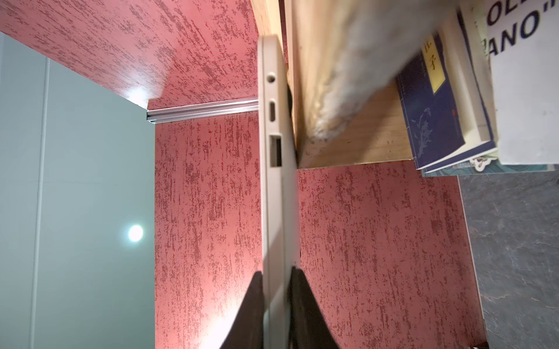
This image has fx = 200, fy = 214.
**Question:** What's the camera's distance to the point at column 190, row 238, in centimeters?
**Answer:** I'd say 67.1cm.

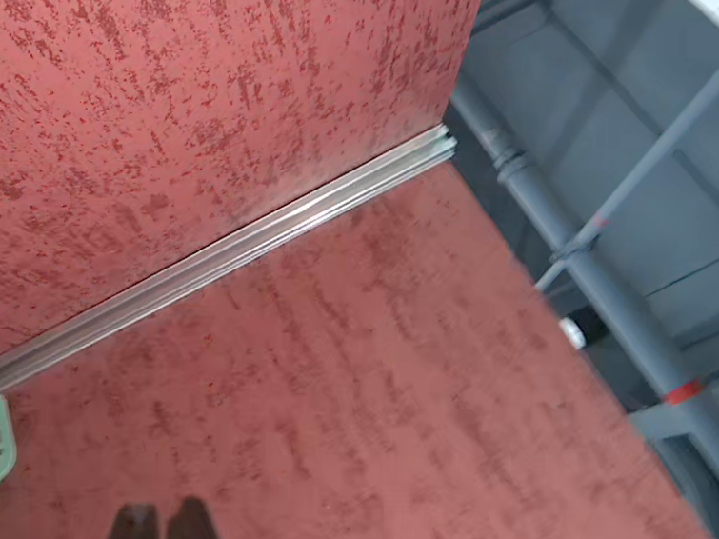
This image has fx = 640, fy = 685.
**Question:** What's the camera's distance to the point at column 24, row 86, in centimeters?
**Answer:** I'd say 40.5cm.

